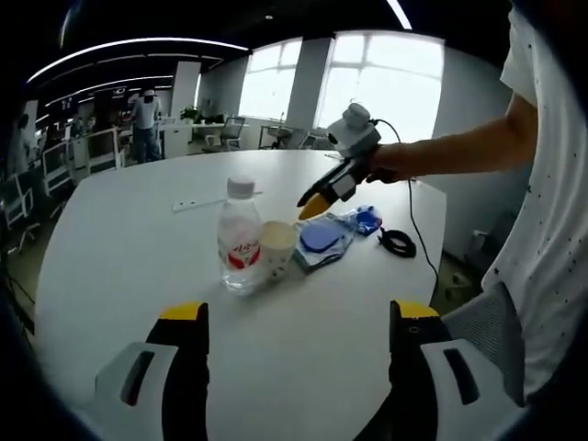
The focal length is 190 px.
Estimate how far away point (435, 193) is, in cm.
129.0
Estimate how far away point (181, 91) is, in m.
3.90
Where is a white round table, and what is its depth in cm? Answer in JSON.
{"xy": [138, 266], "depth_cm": 25.2}
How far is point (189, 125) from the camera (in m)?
2.64
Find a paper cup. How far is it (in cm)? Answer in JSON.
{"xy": [277, 248], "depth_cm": 26.3}
